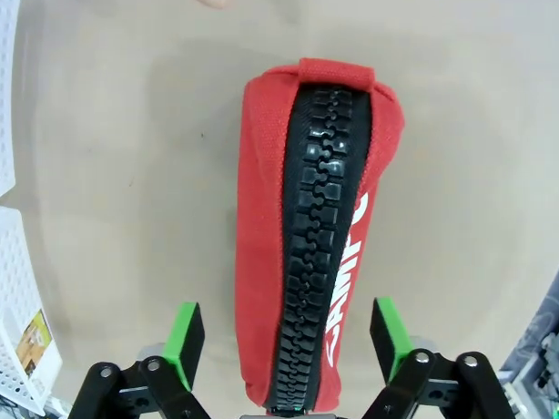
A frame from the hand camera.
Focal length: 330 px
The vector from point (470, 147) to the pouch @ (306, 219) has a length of 155 millimeters.
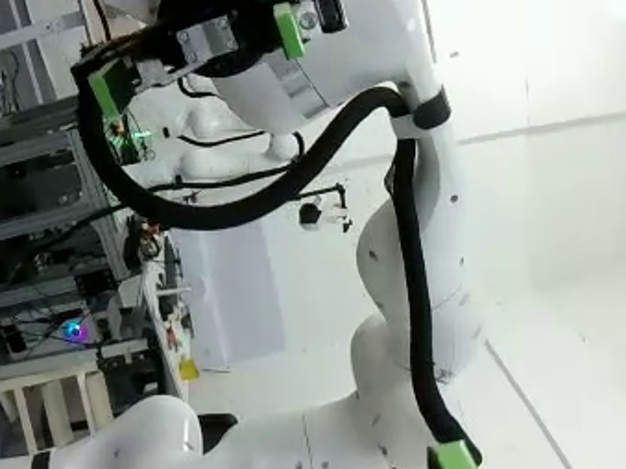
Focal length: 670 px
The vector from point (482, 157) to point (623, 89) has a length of 1203 millimeters.
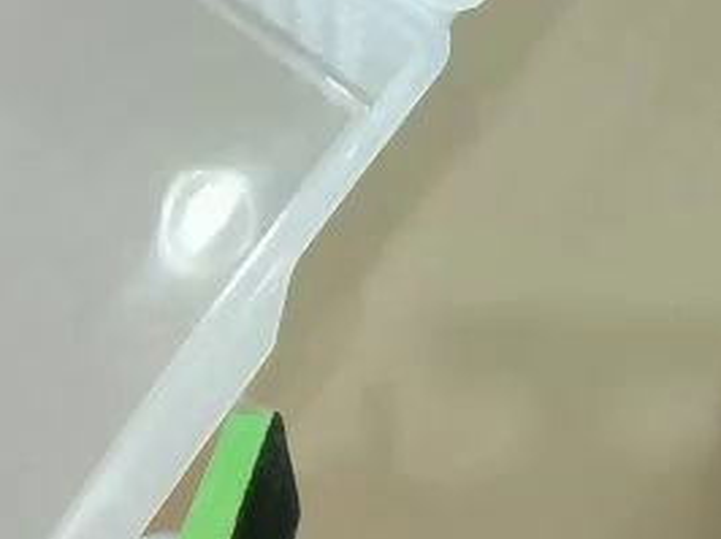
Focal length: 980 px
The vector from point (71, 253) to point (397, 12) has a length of 120 millimeters.
